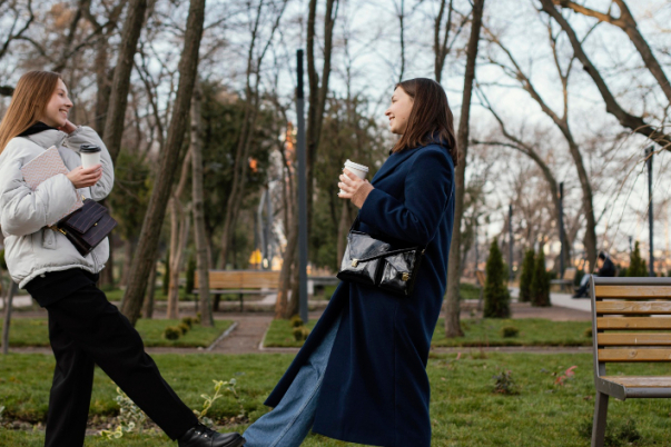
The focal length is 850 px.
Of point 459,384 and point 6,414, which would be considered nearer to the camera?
point 6,414

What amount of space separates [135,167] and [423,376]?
20.5 m

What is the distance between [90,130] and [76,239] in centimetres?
65

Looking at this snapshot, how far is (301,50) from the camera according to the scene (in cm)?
1474

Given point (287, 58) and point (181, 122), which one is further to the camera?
point (287, 58)

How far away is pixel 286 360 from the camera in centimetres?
935

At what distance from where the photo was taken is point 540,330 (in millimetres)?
13808

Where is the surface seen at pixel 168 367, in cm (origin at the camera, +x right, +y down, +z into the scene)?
(-173, 149, 869)

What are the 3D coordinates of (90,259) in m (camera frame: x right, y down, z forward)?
(-1.04, 0.15, 3.55)

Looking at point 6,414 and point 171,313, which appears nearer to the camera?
point 6,414

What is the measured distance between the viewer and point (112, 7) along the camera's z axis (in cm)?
1842

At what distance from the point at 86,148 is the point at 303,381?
4.36 ft

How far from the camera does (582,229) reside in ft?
186

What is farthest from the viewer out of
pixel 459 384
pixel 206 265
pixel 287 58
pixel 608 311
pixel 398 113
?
pixel 287 58

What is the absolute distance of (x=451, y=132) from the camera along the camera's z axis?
3619 mm

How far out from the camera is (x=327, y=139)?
28.6 metres

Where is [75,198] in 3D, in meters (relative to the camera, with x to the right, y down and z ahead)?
(-1.07, -0.10, 3.45)

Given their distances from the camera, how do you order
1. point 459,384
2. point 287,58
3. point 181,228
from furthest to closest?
point 287,58
point 181,228
point 459,384

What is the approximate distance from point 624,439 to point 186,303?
20.4 metres

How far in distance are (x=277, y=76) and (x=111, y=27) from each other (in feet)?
34.8

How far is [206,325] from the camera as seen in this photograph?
1522 cm

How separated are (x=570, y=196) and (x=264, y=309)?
109 feet

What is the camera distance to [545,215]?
56.2 m
